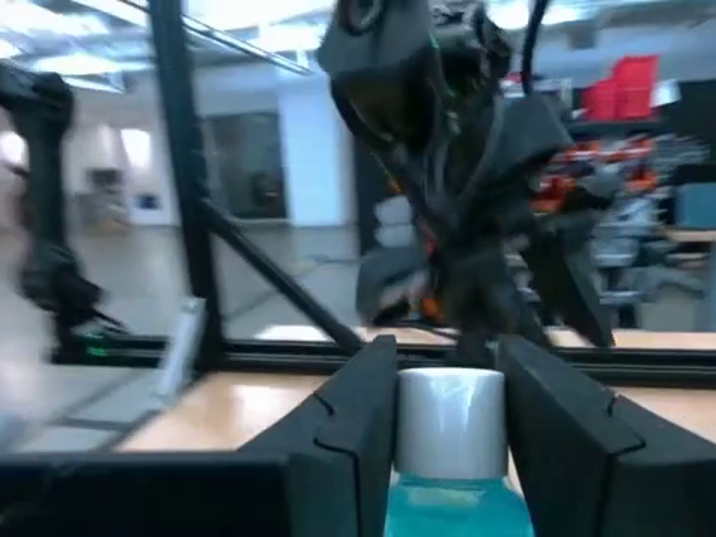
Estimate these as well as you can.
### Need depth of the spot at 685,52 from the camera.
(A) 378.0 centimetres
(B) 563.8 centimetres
A

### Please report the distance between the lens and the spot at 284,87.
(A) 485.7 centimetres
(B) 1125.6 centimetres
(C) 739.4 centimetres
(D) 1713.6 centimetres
A

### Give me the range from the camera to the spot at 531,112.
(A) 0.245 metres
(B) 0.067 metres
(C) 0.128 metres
A

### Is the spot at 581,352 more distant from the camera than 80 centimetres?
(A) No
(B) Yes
A

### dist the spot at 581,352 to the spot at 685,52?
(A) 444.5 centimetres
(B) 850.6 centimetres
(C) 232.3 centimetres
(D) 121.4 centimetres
A

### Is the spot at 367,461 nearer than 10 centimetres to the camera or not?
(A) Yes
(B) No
A

